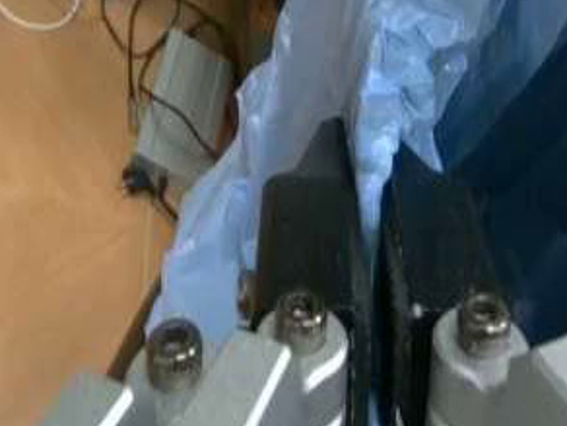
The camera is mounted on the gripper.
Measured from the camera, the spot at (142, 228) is 104.7 cm away.
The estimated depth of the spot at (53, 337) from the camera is 91.1 cm.
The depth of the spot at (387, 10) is 12.0 cm.
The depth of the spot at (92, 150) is 105.9 cm.
